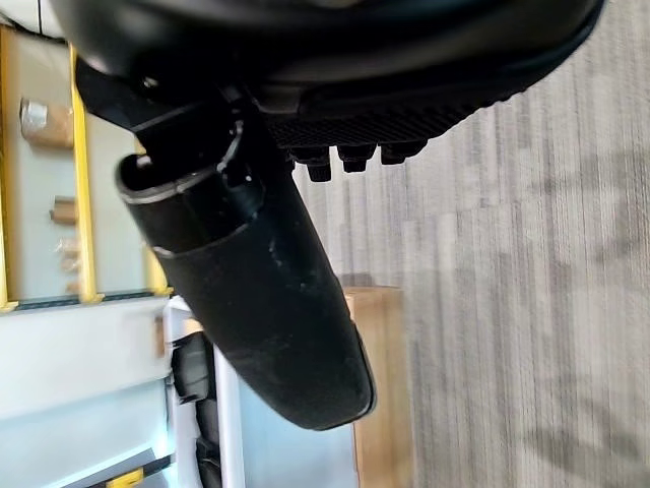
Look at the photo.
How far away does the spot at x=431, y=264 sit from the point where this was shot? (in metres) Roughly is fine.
0.73
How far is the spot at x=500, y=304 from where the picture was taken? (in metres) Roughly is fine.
0.62
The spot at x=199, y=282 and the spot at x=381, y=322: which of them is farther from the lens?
spot at x=381, y=322
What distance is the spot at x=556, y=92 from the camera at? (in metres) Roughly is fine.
0.54
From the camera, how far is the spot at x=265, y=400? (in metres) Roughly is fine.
0.09
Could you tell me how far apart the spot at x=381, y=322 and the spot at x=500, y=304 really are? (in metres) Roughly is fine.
0.27
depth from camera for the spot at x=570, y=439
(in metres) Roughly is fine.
0.54
